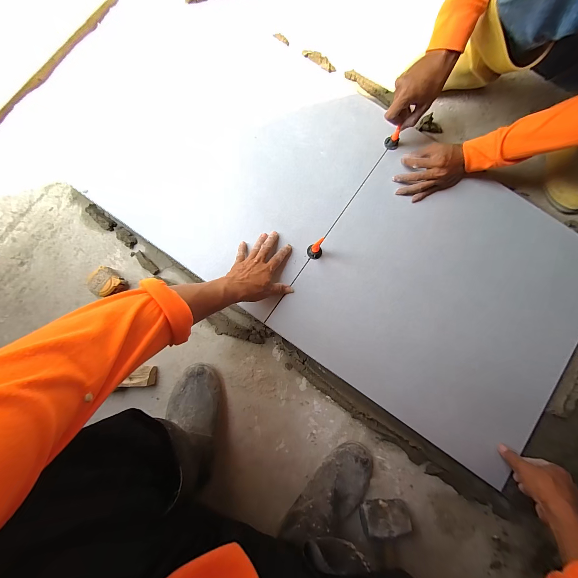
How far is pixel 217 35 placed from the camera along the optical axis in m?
0.656

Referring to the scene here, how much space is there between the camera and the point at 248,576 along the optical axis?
270 mm

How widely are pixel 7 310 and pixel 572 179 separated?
1390 millimetres

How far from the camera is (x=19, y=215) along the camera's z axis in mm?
607

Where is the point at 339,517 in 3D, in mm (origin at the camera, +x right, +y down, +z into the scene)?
(96, 439, 472)

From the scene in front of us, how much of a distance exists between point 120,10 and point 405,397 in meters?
1.279

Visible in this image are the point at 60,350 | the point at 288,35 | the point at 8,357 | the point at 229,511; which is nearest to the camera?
the point at 8,357

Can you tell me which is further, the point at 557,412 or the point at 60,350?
the point at 557,412

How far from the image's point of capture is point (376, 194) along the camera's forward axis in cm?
57.9

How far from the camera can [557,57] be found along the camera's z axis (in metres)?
0.537

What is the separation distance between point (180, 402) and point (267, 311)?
25.8cm

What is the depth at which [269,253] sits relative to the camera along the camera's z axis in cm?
54.7

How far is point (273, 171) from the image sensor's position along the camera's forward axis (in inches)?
23.10

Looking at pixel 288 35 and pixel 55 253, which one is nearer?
pixel 55 253

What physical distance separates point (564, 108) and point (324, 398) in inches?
27.66

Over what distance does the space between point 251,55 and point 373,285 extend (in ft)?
2.215

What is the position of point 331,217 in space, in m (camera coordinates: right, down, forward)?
(0.100, -0.168, 0.577)

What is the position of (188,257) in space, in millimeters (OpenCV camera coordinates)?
(-227, -71, 554)

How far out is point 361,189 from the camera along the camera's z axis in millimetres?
581

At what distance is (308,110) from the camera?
0.611 metres

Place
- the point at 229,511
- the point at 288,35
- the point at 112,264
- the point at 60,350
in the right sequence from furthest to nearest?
1. the point at 288,35
2. the point at 112,264
3. the point at 229,511
4. the point at 60,350

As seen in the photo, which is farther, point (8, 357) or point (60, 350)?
point (60, 350)

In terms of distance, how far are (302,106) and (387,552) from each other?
100.2 centimetres
